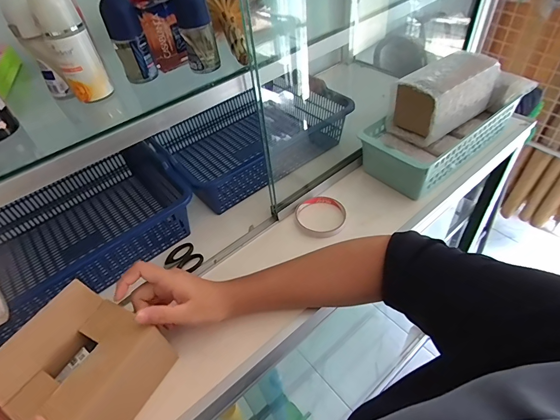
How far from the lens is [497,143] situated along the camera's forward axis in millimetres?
693

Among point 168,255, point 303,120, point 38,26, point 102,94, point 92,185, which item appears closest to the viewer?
point 38,26

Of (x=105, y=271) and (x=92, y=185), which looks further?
(x=92, y=185)

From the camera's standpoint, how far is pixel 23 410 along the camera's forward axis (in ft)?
1.065

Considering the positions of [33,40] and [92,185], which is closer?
[33,40]

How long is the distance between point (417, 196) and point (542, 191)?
162.3 cm

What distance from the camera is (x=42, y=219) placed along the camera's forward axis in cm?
63.0

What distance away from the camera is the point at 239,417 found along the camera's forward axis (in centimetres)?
76.0

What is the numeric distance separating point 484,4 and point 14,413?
867 millimetres

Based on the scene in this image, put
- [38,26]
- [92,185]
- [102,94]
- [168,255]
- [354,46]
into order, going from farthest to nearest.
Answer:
[354,46] → [92,185] → [168,255] → [102,94] → [38,26]

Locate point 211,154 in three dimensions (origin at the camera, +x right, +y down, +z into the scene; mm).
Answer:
(-141, -115, 711)

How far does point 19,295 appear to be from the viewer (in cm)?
51.4

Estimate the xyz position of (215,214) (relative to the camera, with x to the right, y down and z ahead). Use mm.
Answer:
(-112, 7, 595)

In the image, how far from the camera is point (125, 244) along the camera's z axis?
56.4 cm

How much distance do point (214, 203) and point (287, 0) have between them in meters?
2.196

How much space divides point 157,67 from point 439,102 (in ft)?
1.317

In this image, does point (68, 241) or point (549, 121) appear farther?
point (549, 121)

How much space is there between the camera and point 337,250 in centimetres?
42.9

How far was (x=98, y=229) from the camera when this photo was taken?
59.3 cm

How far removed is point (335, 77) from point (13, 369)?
936mm

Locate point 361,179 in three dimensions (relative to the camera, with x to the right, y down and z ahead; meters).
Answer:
(0.148, -0.056, 0.626)

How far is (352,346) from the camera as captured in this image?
1.305 meters

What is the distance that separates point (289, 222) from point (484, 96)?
40.0 centimetres
